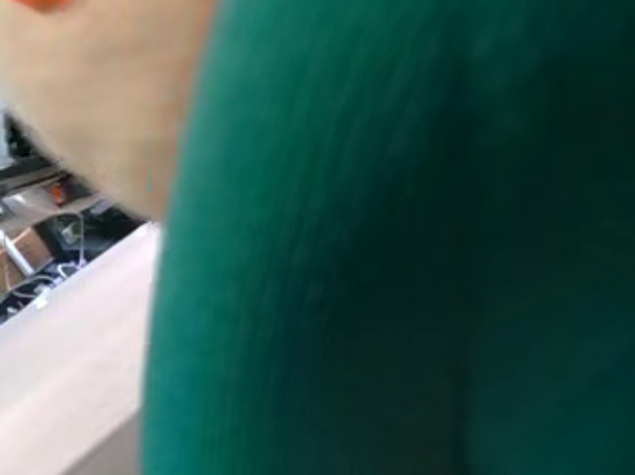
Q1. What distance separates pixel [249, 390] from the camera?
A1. About 2.2 inches from the camera.

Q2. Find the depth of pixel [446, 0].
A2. 2.1 inches.

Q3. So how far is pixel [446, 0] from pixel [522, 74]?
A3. It comes to 0.3 inches.

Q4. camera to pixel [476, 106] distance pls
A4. Estimated at 2.3 inches.

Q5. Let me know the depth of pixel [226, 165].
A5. About 2.1 inches from the camera.

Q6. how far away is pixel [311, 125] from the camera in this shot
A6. Its depth is about 2.1 inches.

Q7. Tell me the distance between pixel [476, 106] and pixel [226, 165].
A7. I get 0.7 inches.

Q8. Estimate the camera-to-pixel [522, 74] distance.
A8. 2.3 inches, roughly.

